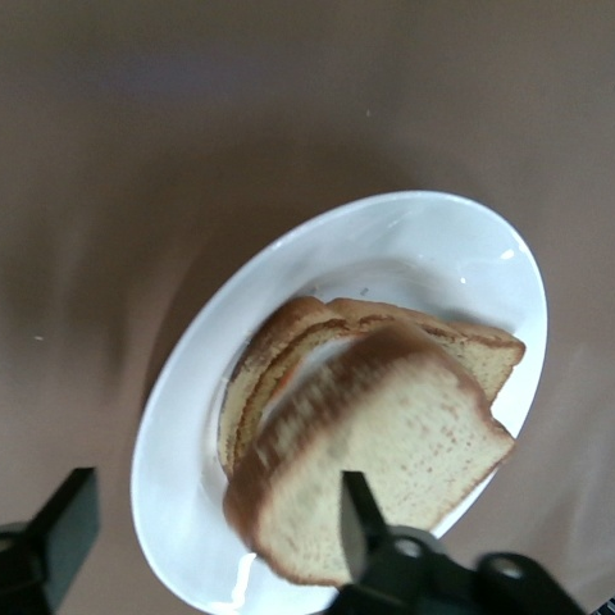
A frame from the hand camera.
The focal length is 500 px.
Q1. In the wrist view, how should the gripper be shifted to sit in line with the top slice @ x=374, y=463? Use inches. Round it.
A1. 2 right, then 0 up

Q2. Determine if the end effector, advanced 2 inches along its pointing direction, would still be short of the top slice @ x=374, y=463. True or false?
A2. false

